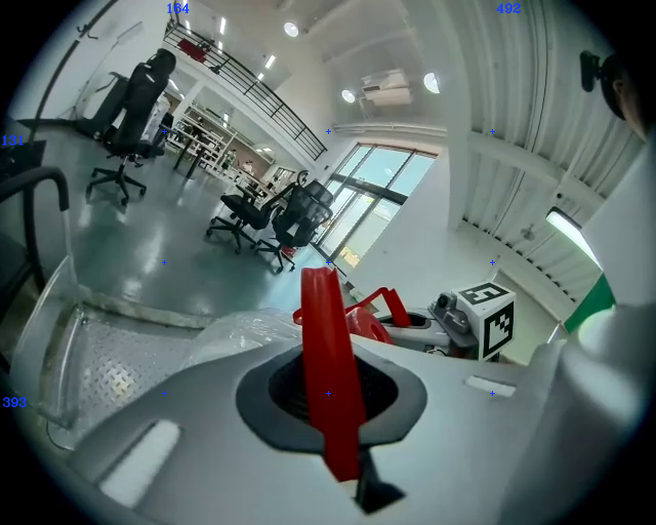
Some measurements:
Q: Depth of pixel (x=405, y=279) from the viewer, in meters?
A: 2.90 meters
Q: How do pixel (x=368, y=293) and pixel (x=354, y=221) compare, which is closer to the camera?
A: Pixel (x=368, y=293)
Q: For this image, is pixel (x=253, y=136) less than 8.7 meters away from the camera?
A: Yes
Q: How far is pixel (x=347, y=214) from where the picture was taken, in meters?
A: 4.75 meters
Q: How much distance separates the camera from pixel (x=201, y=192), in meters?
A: 2.20 meters
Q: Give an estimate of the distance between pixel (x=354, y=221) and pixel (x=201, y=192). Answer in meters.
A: 3.86 meters
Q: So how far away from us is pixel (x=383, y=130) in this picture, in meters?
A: 4.30 meters
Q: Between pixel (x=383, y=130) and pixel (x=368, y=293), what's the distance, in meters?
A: 5.48 meters
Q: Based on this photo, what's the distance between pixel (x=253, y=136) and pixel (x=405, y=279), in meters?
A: 6.99 meters
